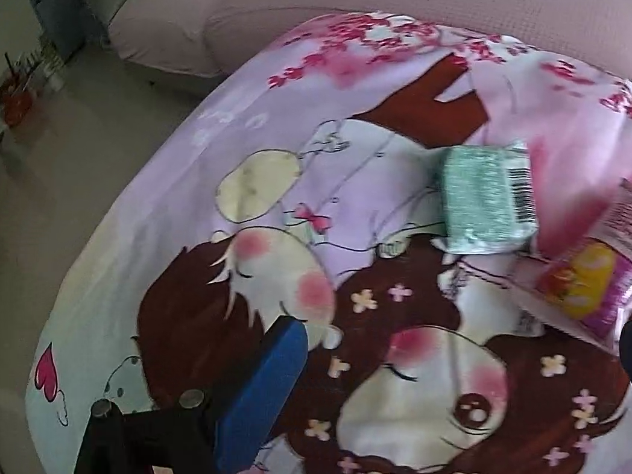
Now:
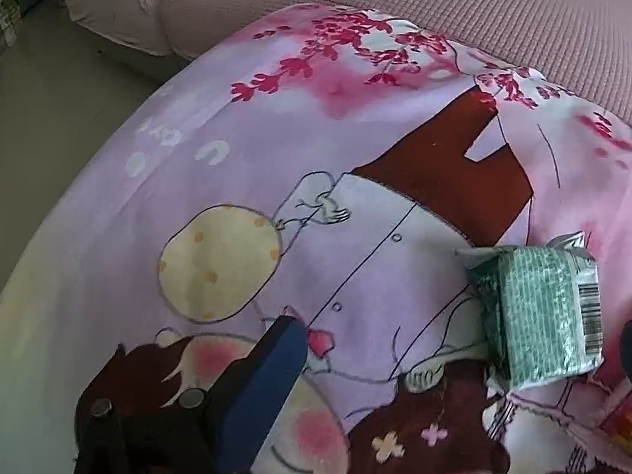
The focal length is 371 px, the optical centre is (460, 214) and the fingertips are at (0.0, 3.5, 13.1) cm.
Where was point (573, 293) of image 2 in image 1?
[504, 175]
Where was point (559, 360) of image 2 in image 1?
[492, 224]
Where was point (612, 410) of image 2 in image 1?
[545, 272]
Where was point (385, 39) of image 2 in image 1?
[385, 31]
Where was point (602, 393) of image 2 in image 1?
[542, 264]
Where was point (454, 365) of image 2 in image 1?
[417, 237]
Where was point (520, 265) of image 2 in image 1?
[457, 155]
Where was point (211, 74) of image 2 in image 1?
[254, 73]
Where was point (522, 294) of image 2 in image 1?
[458, 175]
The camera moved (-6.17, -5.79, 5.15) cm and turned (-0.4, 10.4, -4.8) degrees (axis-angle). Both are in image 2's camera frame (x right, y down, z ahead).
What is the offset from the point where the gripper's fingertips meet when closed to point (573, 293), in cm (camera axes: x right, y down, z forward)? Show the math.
Same point in image 1: (504, 175)
Lens distortion: small
Without the rotation = (504, 175) rotated by (0.4, -10.4, 4.8) degrees = (440, 174)
Disparity in x = 440 - 573 = -133 px
Pixels from centre = 440 - 460 = -20 px
Depth = (focal length * move right - pixels from centre * move ahead) / disparity = (371 * (-6.17) - (-20) * 5.15) / (-133) = (-2289.07 - (-103)) / (-133) = -2186.07 / (-133) = 16.4 cm
Right of the camera: about 5.3 cm
Down from the camera: about 3.7 cm
Offset = (right, down, depth) - fingertips = (5.3, 3.7, 16.4) - (0.0, 3.5, 13.1) = (5.3, 0.2, 3.3) cm
Between the fingers? no
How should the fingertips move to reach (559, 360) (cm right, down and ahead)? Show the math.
Same point in image 1: (492, 224)
Lens distortion: too large to triangulate
Depth by eye: about 14.5 cm
Right of the camera: about 4.2 cm
Down from the camera: about 6.2 cm
Offset = (right, down, depth) - fingertips = (4.2, 6.2, 14.5) - (0.0, 3.5, 13.1) = (4.2, 2.7, 1.4) cm
Between the fingers? no
